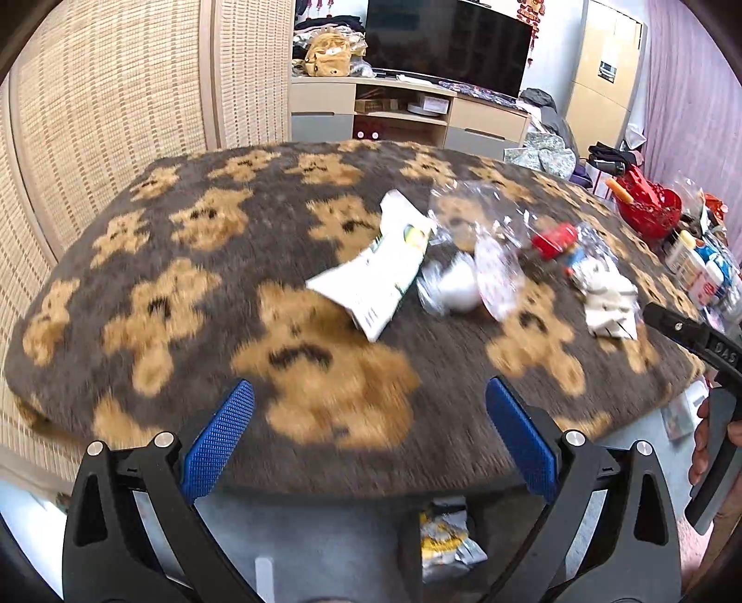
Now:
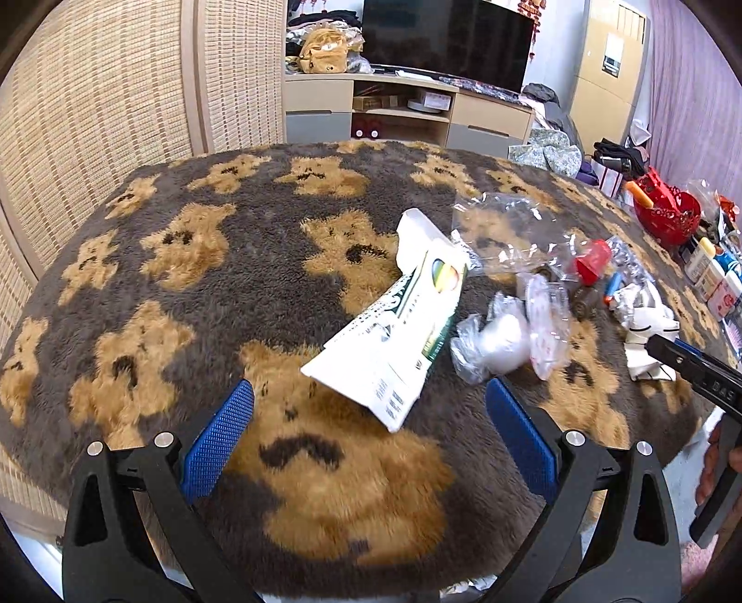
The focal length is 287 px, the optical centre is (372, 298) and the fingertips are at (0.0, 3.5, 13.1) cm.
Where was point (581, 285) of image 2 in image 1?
[541, 256]
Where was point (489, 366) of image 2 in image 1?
[449, 303]
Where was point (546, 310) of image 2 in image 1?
[496, 264]
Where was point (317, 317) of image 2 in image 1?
[318, 267]
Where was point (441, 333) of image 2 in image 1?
[411, 276]
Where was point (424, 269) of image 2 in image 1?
[397, 230]
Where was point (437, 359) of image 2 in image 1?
[407, 294]
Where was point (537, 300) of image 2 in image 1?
[488, 255]
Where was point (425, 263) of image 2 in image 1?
[399, 227]
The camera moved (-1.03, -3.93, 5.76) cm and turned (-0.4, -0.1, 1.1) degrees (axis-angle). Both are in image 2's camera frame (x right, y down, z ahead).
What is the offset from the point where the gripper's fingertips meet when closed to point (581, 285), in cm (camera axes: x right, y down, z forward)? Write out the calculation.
Match in image 1: (541, 256)
Lens distortion: too large to triangulate
Depth by eye ≈ 21.9 cm
Right of the camera ≈ 20.0 cm
Down from the camera ≈ -1.3 cm
Offset = (right, down, depth) − fingertips = (20.0, -1.3, 21.9) − (0.0, 3.5, 13.1) = (20.0, -4.8, 8.8) cm
If I closed now, would that point be between the fingertips? no
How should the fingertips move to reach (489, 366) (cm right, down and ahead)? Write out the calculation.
Match in image 1: (449, 303)
Lens distortion: too large to triangulate
Depth by eye ≈ 14.9 cm
Right of the camera ≈ 6.6 cm
Down from the camera ≈ 3.8 cm
Offset = (right, down, depth) − fingertips = (6.6, 3.8, 14.9) − (0.0, 3.5, 13.1) = (6.6, 0.3, 1.8) cm
If I closed now, would that point be between the fingertips? no
